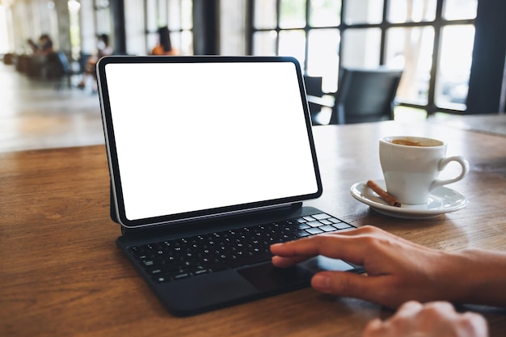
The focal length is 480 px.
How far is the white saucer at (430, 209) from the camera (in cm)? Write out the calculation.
Endpoints: (350, 194), (467, 201)
True span ~ 16.9 cm
Span in the image = sqrt((467 - 350)**2 + (201 - 194)**2) = 117 px
Depth = focal length * true span / span in the image = 480 * 16.9 / 117 = 69.3 cm
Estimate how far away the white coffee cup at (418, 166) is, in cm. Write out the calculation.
Endpoints: (381, 168), (469, 168)
True span ~ 12.5 cm
Span in the image = 469 - 381 = 88 px
Depth = focal length * true span / span in the image = 480 * 12.5 / 88 = 68.2 cm
